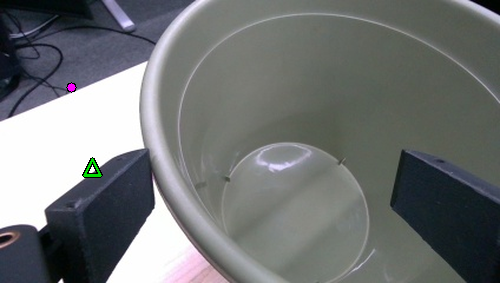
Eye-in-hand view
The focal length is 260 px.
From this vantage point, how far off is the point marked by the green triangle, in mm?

about 308 millimeters

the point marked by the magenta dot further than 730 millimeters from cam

yes

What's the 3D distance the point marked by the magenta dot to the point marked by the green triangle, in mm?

about 1243 millimeters

